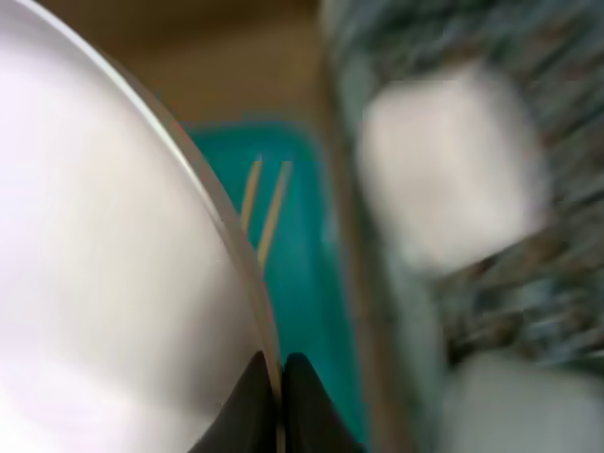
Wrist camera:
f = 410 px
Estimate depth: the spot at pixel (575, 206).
The spot at pixel (575, 206) sits about 297 millimeters away.
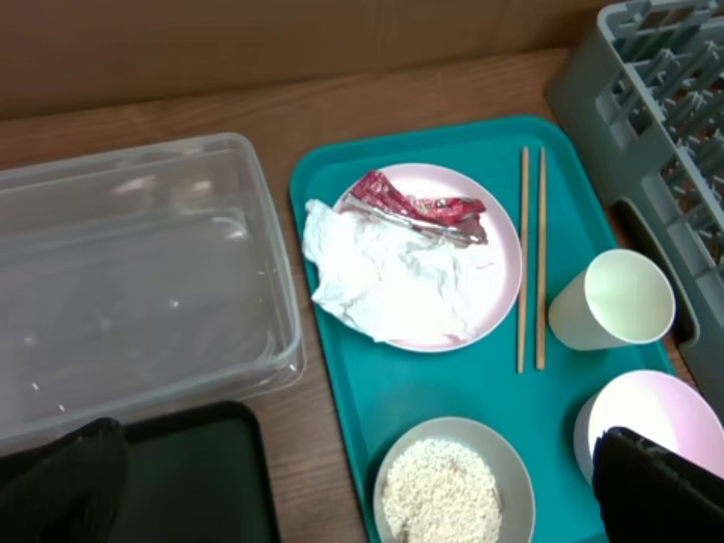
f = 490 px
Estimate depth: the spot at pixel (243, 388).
The spot at pixel (243, 388) sits about 383 millimeters away.
